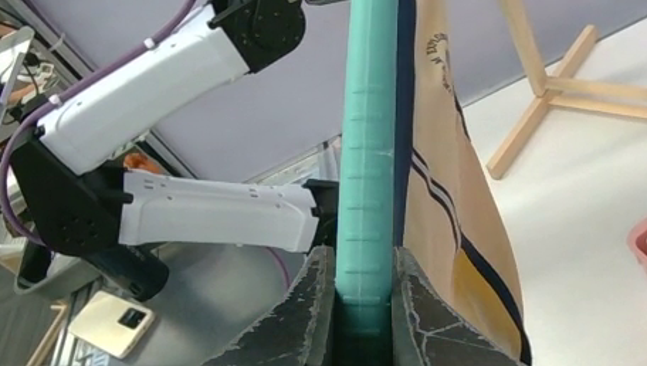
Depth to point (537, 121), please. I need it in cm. ~78.8 centimetres
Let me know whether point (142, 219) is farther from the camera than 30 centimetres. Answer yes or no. Yes
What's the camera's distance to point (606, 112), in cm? ~73.7 centimetres
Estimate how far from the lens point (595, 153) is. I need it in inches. ~27.9 inches
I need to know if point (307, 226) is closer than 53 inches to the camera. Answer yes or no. Yes
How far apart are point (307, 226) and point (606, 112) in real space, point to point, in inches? ~15.8 inches
